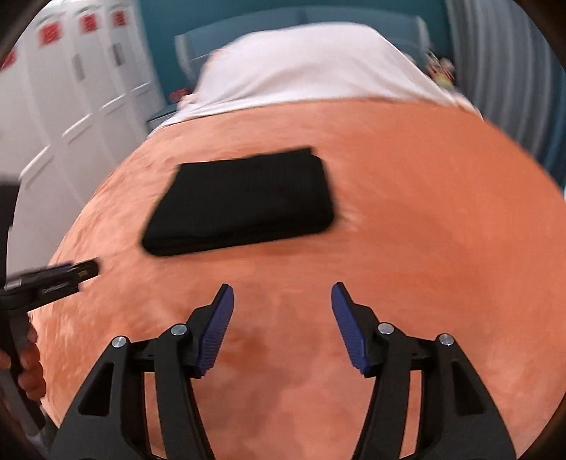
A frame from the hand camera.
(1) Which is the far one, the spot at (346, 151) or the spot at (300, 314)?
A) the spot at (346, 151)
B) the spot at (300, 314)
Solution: A
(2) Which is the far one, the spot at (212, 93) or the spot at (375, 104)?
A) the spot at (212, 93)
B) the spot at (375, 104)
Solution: A
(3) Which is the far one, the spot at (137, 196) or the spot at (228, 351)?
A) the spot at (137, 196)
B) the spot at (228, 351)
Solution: A
